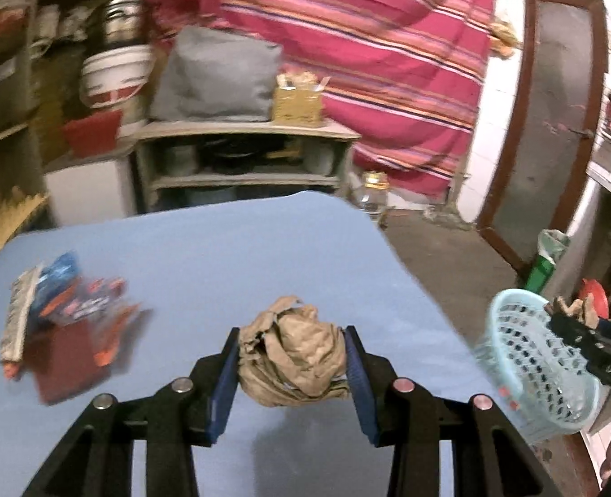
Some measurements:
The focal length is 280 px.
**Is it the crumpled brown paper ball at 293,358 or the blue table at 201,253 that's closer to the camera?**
the crumpled brown paper ball

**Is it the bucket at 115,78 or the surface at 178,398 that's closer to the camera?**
the surface at 178,398

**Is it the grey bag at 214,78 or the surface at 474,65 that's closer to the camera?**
the grey bag at 214,78

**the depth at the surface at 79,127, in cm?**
about 58.2 cm

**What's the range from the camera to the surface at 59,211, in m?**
about 0.663 m

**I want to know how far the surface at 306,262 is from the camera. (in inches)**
about 14.3 in

